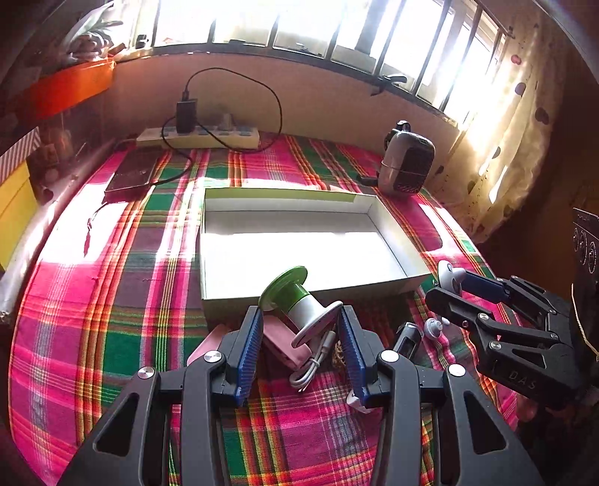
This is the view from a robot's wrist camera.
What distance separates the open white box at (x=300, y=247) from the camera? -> Around 26.2 centimeters.
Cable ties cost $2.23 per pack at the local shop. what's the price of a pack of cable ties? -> $2.23 per pack
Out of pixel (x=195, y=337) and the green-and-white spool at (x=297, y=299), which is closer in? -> The green-and-white spool at (x=297, y=299).
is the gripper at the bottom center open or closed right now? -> It's partly open, with a gap between the two fingers.
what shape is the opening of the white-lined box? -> It's roughly rectangular.
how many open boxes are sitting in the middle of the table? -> just one
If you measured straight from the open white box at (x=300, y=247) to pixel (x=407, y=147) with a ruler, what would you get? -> Around 27.5 centimeters.
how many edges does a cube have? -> 12 edges
